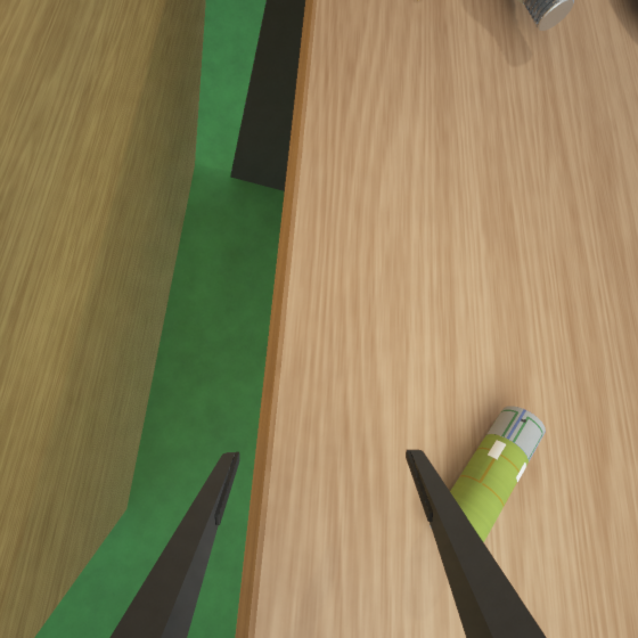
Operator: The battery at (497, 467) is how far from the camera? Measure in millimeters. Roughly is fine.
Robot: Around 176 millimetres.
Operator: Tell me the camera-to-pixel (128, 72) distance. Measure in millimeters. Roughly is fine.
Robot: Around 317 millimetres.
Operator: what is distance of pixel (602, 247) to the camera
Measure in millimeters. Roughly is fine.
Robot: Around 274 millimetres.
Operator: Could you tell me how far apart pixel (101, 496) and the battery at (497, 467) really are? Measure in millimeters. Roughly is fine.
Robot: Around 554 millimetres.
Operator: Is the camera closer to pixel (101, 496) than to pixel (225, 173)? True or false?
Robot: True.
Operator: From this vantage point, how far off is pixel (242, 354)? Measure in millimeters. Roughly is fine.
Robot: Around 1120 millimetres.
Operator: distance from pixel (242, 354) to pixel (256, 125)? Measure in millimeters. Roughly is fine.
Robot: Around 615 millimetres.
